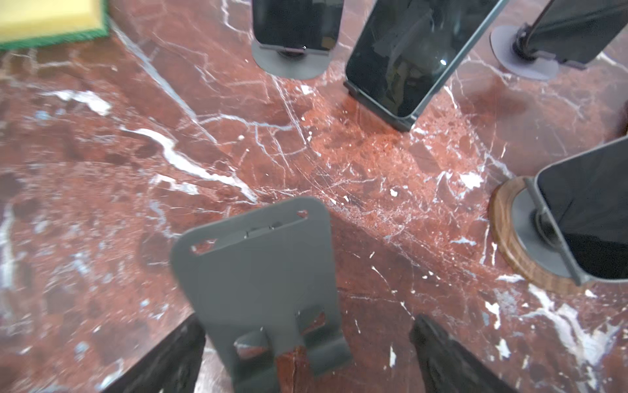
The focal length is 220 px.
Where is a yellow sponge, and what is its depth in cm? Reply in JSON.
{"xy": [75, 25], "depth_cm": 19.4}
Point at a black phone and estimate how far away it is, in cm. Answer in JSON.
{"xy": [417, 37], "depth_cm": 16.0}
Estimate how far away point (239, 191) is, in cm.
17.5
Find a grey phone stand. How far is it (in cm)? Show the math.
Position in the image: (258, 287)
Opposite edges: (200, 321), (335, 279)
Size in the image = √((335 − 200)² + (321 − 279)²) = 141 px
True size ≈ 5.5 cm
Distance from the camera = focal length × true size ÷ size in the image = 220 × 5.5 ÷ 141 = 8.6 cm
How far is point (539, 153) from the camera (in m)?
0.22
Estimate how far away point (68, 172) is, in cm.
16.6
